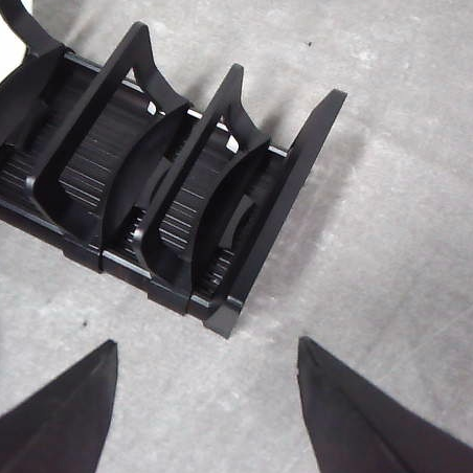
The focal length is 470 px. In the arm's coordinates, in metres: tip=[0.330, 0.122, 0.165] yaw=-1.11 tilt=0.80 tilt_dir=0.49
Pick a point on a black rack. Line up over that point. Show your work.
Black rack: at (164, 196)
Spot straight below the gripper: (212, 405)
Offset right in the image ≈ -0.020 m
Offset up in the image ≈ 0.078 m
Image right, in the arm's axes = (cos(yaw), sin(yaw)) = (cos(-1.11), sin(-1.11)) = (0.445, -0.896)
Image up, in the arm's axes = (-sin(yaw), cos(yaw)) = (0.896, 0.445)
Move = offset right × image right + offset up × image up = -0.020 × (0.445, -0.896) + 0.078 × (0.896, 0.445) = (0.061, 0.053) m
New position = tip + move = (0.330, 0.122) + (0.061, 0.053) = (0.391, 0.175) m
Length of the move = √(0.061² + 0.053²) = 0.081 m
Lined up before the move (within 0.02 m)? 0.081 ≥ 0.02, so no
